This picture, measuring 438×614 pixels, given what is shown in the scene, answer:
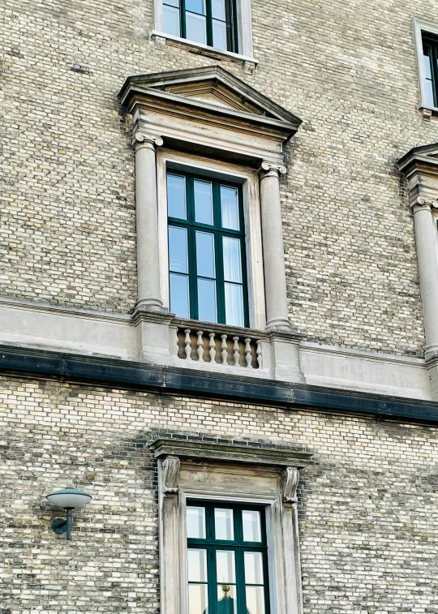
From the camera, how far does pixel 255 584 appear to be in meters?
13.4

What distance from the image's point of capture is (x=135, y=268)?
1426 centimetres

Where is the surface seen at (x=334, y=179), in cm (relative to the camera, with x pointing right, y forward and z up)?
(177, 1644, 195)

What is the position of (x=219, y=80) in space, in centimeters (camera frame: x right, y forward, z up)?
(1, 1566, 330)

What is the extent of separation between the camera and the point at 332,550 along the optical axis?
45.3 feet

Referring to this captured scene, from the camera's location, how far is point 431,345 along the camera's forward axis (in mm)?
15906

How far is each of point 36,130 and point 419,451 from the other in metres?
6.94

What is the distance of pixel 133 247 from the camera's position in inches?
565

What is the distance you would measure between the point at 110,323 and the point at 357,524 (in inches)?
165

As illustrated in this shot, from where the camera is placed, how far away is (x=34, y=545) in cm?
1206

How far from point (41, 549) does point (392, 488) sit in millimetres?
5084

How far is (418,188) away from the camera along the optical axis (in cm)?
1692

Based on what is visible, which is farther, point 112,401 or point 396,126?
point 396,126

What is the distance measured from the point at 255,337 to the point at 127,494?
9.84 feet

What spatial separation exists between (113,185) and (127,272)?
4.29 feet

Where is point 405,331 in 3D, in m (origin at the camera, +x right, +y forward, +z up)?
(2.77, 15.98, -0.36)

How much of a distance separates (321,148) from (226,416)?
16.1 feet

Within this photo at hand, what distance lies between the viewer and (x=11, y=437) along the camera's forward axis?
1248 cm

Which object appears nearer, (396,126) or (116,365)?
(116,365)

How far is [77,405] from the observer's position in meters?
13.0
